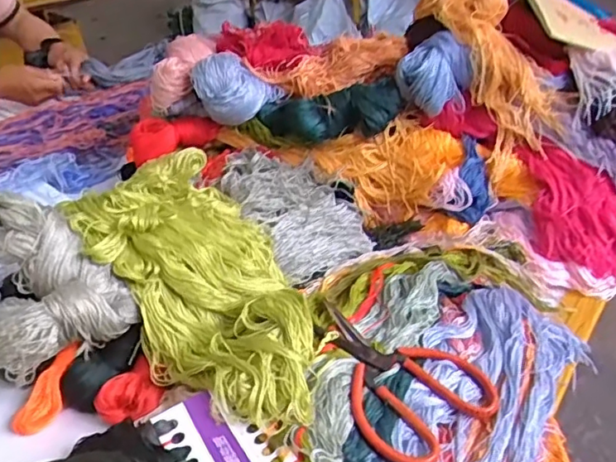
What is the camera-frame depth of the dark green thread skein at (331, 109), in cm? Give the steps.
Opposite edges: (269, 131), (403, 100)
Actual span across the view: about 19.2 cm
Apparent span = sqrt((403 - 269)^2 + (131 - 100)^2) = 138 px
Focal length: about 580 px
Depth = focal length * actual span / apparent span = 580 * 19.2 / 138 = 80.7 cm
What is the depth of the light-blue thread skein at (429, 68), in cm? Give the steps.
Opposite edges: (403, 97), (468, 49)
Actual span across the view: about 11.1 cm
Apparent span = sqrt((468 - 403)^2 + (97 - 49)^2) = 81 px
Depth = focal length * actual span / apparent span = 580 * 11.1 / 81 = 79.5 cm
